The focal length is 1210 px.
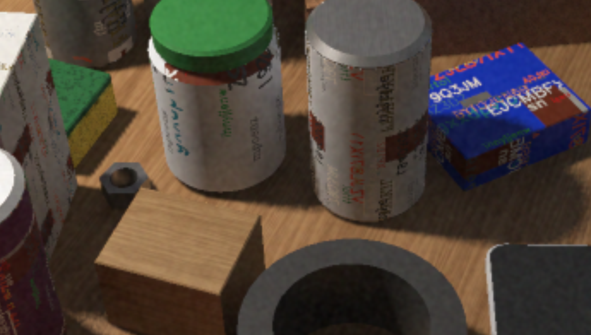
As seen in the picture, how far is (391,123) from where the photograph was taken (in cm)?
63.8

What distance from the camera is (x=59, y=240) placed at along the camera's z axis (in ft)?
2.275

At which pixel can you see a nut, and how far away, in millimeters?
(120, 178), 719 millimeters

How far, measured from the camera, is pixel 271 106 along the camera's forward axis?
0.683 meters

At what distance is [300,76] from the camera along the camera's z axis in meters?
0.788

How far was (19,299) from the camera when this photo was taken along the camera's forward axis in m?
0.578
